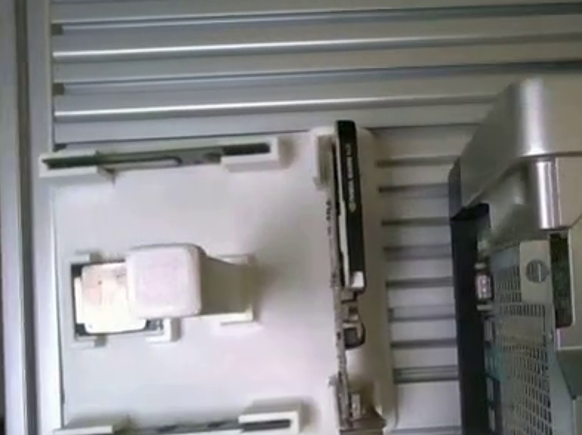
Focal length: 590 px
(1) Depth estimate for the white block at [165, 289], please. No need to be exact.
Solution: Looks like 22 cm.
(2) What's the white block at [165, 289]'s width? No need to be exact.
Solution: Somewhere near 3 cm.
